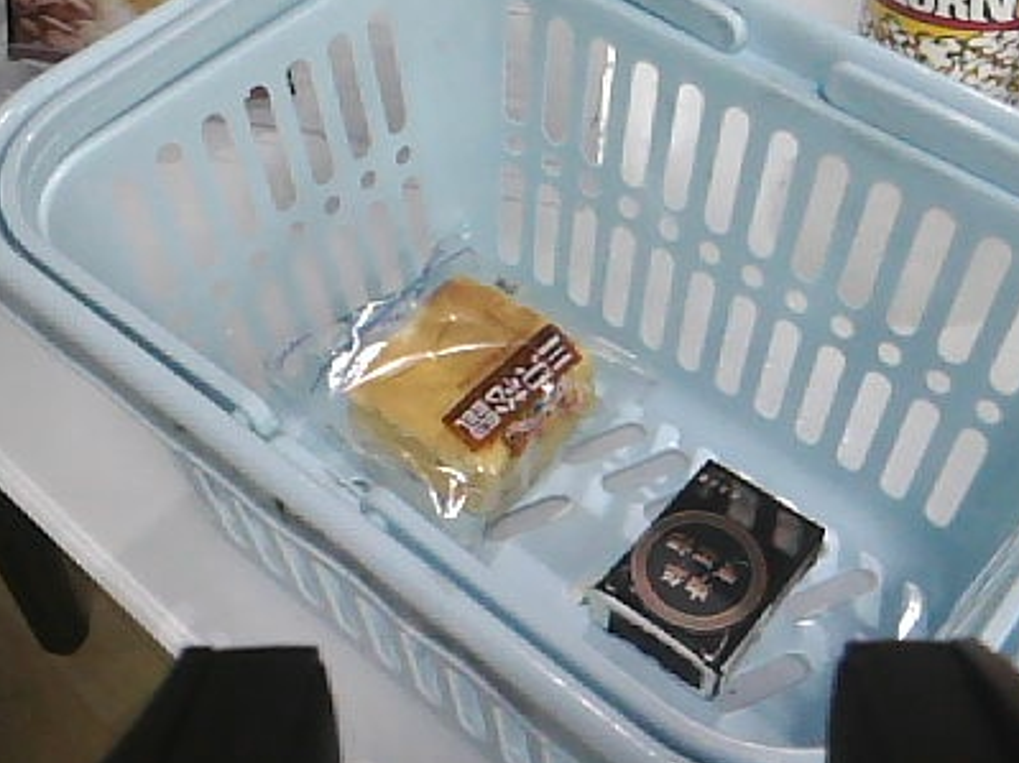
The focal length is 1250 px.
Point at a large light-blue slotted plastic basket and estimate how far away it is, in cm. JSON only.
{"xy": [895, 299], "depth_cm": 41.9}
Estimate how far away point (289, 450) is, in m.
0.306
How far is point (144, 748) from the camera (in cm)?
9.4
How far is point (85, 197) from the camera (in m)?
0.379
